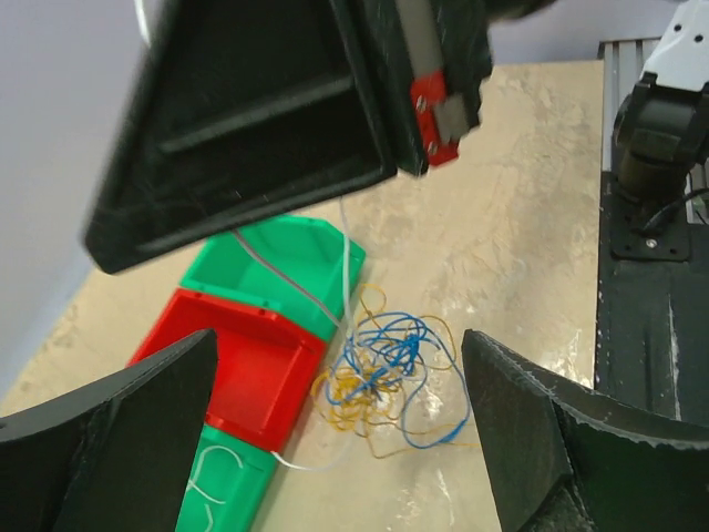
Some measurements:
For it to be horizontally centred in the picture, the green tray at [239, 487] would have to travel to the right.
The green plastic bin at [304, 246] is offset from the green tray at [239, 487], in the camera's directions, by 4 centimetres right, 22 centimetres up and 15 centimetres forward.
